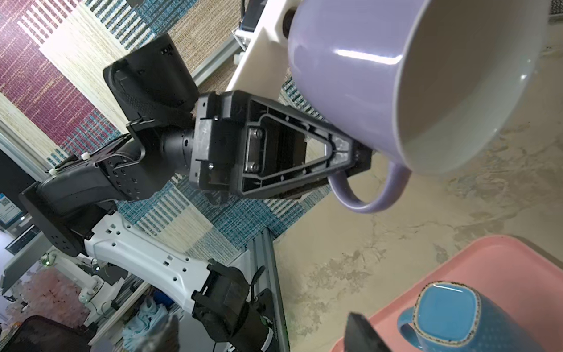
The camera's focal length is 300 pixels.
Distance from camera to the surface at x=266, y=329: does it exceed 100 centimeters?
nope
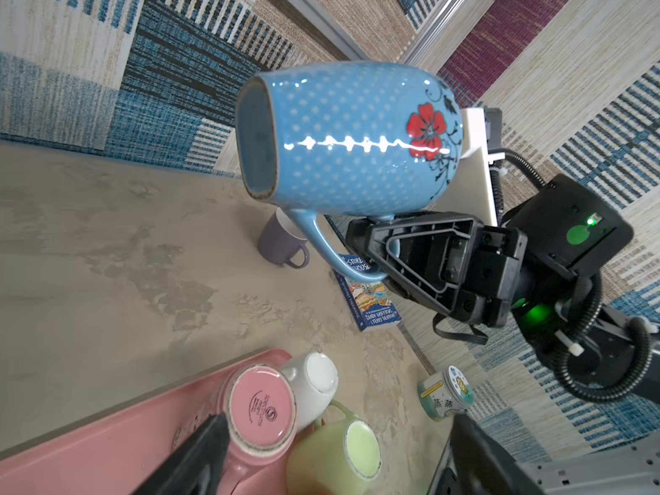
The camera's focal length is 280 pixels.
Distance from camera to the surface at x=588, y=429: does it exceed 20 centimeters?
yep
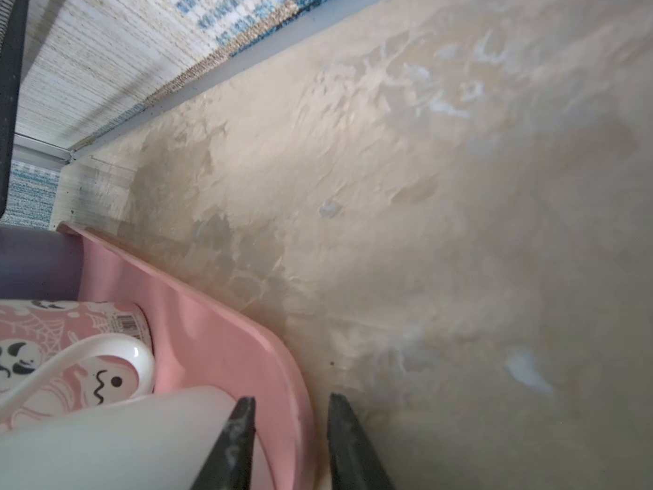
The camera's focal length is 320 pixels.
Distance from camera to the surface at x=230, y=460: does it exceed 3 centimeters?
yep
